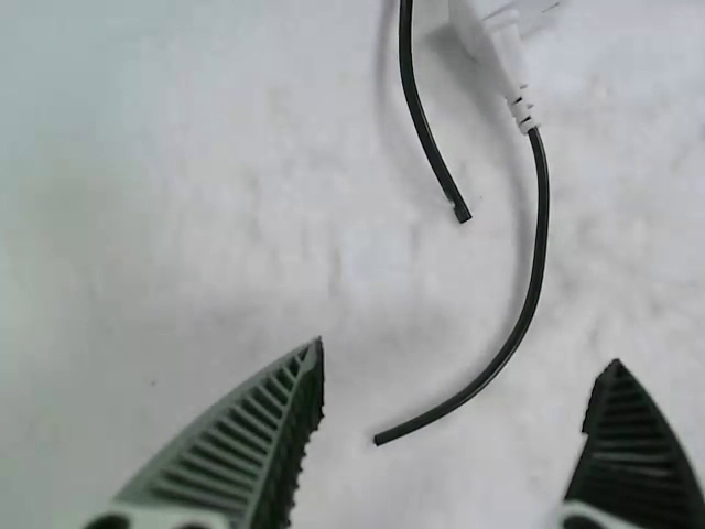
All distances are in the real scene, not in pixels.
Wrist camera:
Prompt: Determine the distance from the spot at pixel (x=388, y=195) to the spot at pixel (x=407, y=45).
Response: 5.9 cm.

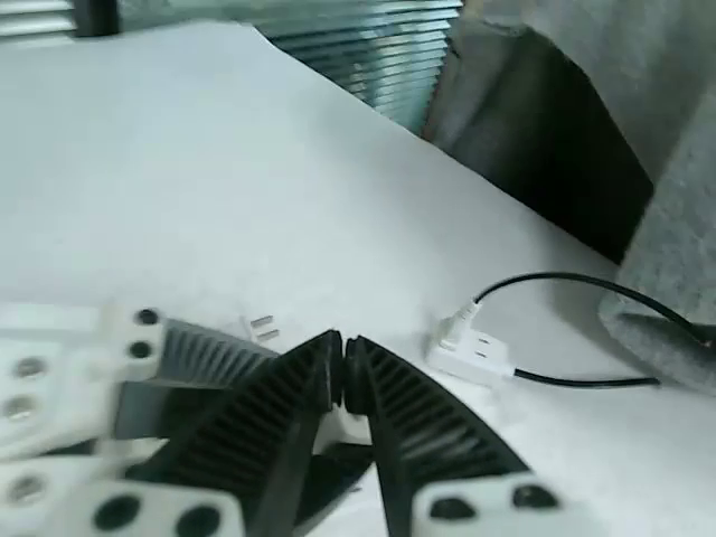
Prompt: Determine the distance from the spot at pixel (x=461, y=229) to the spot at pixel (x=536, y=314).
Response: 10.3 cm.

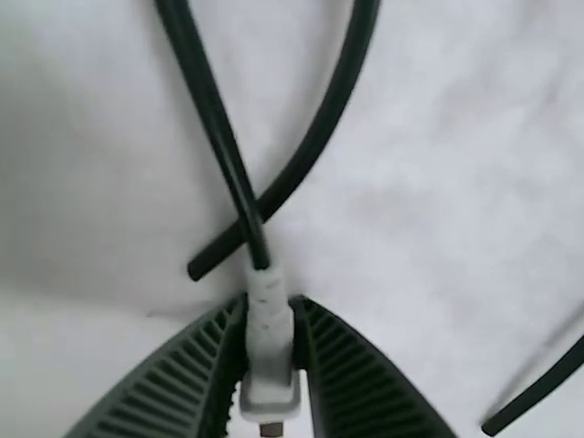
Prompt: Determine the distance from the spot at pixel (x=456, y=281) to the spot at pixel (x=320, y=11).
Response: 8.0 cm.

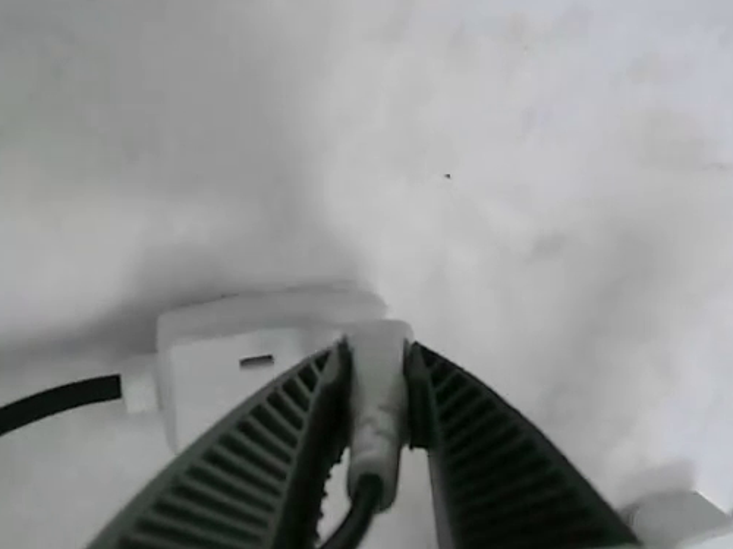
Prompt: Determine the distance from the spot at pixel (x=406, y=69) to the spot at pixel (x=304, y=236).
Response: 4.8 cm.

